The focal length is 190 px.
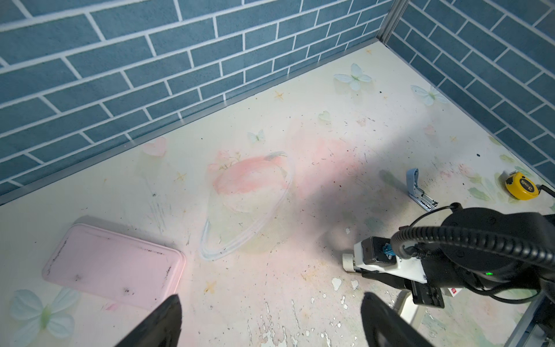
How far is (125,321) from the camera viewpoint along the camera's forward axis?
12.45 inches

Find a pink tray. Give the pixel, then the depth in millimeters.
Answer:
[114, 264], 320 millimeters

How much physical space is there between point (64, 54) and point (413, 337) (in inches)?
19.06

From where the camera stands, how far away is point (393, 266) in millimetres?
242

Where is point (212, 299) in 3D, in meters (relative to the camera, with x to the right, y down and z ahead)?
(-0.100, 0.179, 0.339)

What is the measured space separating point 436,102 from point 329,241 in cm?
54.6

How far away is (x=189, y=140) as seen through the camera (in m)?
0.457

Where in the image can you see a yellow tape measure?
(521,186)

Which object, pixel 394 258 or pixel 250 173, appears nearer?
pixel 394 258

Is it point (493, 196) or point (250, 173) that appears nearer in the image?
point (250, 173)

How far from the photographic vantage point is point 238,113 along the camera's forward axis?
0.499m

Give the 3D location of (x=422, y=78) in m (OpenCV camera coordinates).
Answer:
(0.485, -0.329, 0.621)

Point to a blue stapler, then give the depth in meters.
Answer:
(418, 191), 0.441 meters

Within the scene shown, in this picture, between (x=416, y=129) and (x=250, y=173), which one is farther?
(x=416, y=129)

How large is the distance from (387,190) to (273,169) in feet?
0.891

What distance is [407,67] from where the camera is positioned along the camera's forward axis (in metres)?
0.635

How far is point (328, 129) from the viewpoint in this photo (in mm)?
508

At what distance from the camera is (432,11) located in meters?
0.587

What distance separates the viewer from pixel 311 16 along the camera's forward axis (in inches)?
19.27

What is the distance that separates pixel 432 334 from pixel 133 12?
709 mm
